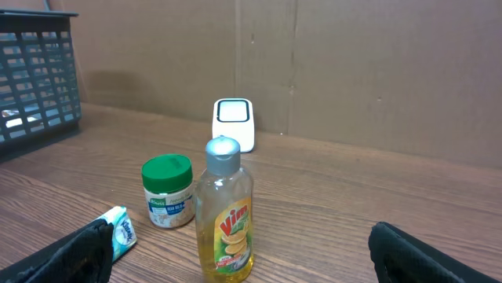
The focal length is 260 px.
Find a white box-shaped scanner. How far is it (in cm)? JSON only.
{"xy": [234, 124], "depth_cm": 54.8}
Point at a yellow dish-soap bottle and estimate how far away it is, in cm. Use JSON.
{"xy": [225, 212], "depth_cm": 23.1}
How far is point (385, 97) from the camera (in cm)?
53.3
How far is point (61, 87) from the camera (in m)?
0.576
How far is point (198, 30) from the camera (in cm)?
64.9
